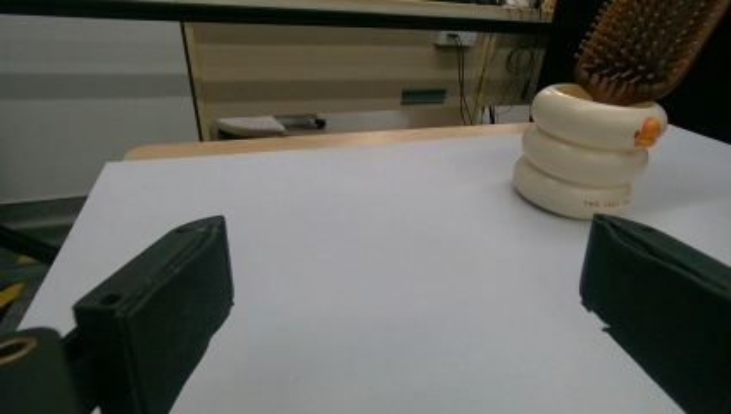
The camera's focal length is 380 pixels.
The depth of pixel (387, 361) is 19 centimeters.
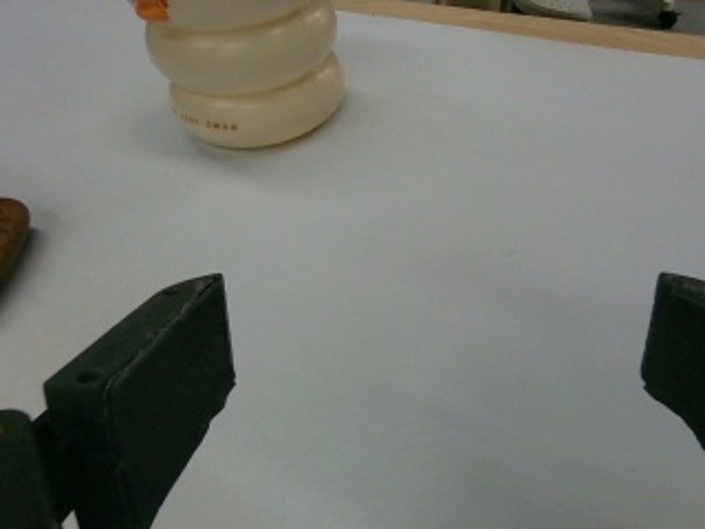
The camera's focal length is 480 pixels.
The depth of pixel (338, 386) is 17 centimeters.
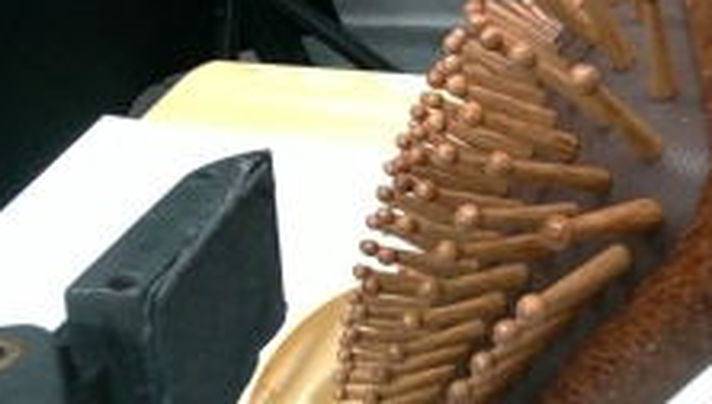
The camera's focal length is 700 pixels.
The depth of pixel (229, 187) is 9 centimeters.
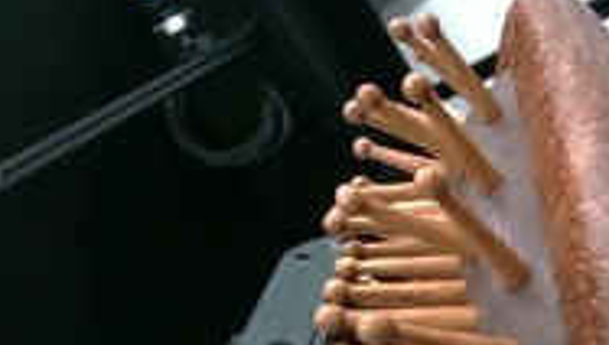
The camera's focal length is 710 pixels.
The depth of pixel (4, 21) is 145 centimeters.
